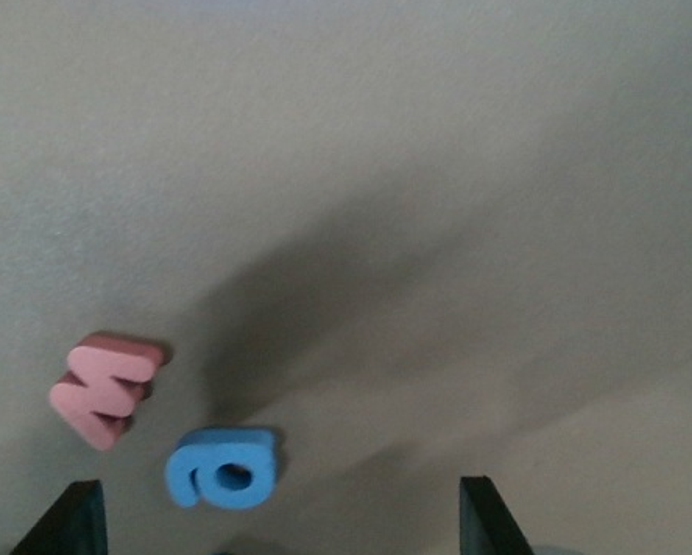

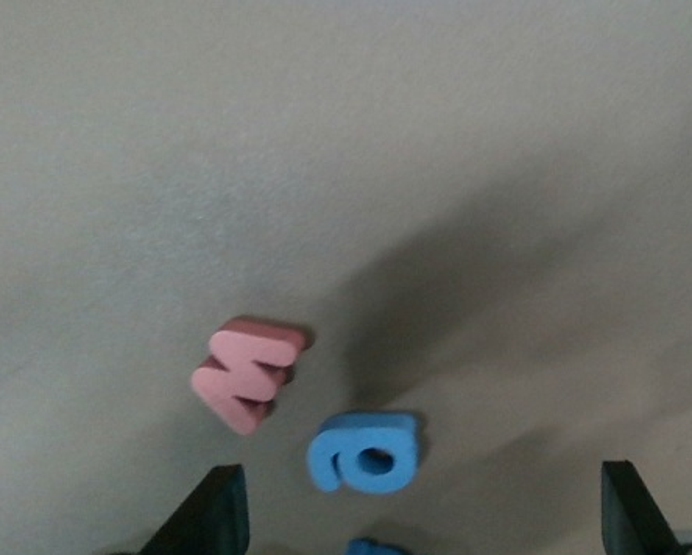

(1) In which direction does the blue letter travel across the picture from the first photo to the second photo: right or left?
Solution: right
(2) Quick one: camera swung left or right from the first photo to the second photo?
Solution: left
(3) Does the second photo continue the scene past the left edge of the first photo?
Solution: yes
